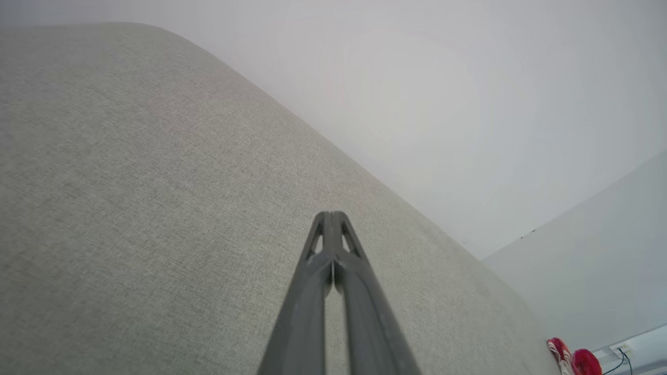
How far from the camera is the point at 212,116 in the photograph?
0.978ft

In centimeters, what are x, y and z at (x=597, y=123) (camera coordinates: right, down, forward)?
(63.9, -12.8, 58.3)

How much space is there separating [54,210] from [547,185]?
3.071 feet

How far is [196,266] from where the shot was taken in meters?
0.178

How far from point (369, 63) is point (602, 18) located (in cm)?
44.1

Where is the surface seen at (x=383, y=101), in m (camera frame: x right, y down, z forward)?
(0.125, -0.179, 0.602)

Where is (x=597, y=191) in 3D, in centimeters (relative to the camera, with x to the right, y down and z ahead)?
(75.5, 4.2, 69.0)

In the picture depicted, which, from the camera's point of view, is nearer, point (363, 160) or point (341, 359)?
point (341, 359)

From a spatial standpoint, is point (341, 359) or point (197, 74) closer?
point (341, 359)

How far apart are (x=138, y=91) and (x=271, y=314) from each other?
253 mm

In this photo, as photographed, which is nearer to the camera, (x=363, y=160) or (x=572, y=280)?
(x=363, y=160)

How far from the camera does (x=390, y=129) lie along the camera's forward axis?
0.637 metres

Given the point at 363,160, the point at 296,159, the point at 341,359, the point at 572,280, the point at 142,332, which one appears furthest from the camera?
the point at 572,280

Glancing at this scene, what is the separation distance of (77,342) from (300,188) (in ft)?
0.705

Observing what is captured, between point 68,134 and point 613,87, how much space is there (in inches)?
35.38

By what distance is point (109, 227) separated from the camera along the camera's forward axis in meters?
0.160

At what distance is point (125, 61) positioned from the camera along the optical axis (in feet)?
0.935

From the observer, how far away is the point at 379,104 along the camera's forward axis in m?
0.606

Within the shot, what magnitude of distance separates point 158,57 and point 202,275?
0.304 metres

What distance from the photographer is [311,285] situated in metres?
0.072

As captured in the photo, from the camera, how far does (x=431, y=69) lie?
0.553 metres

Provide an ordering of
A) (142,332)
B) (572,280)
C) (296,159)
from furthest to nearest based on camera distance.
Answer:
(572,280) → (296,159) → (142,332)

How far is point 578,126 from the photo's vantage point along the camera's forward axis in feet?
1.945
